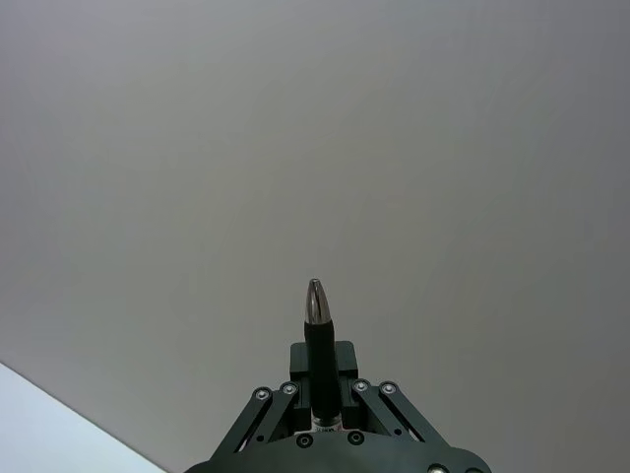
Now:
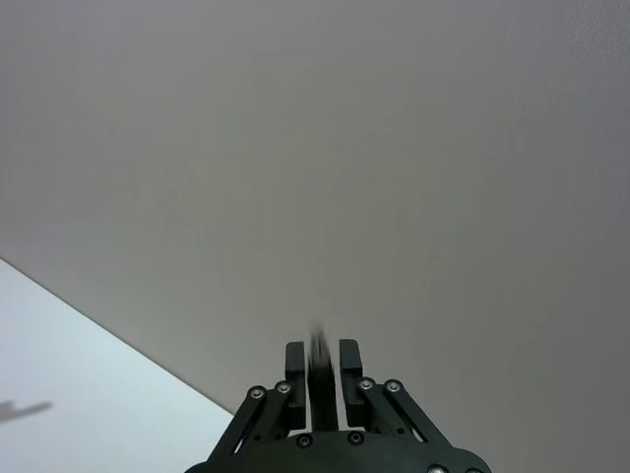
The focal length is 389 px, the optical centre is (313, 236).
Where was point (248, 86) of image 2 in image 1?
[191, 223]
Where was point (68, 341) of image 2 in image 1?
[27, 423]
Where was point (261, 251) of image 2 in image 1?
[205, 350]
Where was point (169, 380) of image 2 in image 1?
[126, 457]
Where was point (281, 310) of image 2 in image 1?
[222, 399]
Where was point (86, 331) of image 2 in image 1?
[45, 411]
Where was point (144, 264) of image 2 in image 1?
[103, 350]
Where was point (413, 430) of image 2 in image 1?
on the gripper
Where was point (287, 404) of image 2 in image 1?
on the gripper
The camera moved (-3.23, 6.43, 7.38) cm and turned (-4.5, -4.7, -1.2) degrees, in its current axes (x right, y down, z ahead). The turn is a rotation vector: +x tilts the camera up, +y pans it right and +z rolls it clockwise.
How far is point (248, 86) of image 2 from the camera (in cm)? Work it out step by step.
Same point in image 1: (191, 223)
Lens distortion: small
With the camera's turn undone = (191, 223) rotated by (4.5, 4.7, 1.2) degrees = (225, 191)
Shift in y = 191 - 86 = 105 px
Pixels from centre = 191 - 236 = -45 px
Depth = (focal length · move down - pixels from centre · move ahead) / shift = (389 · 6.43 - (-45) · 7.38) / 105 = (2501.27 - (-332.1)) / 105 = 2833.37 / 105 = 27.0 cm
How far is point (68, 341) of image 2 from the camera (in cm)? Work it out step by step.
Same point in image 1: (27, 423)
Lens distortion: small
With the camera's turn undone = (27, 423) rotated by (4.5, 4.7, 1.2) degrees = (78, 373)
Shift in y = 373 - 341 = 32 px
Pixels from centre = 373 - 236 = 137 px
Depth = (focal length · move down - pixels from centre · move ahead) / shift = (389 · 6.43 - 137 · 7.38) / 32 = (2501.27 - 1011.06) / 32 = 1490.21 / 32 = 46.6 cm
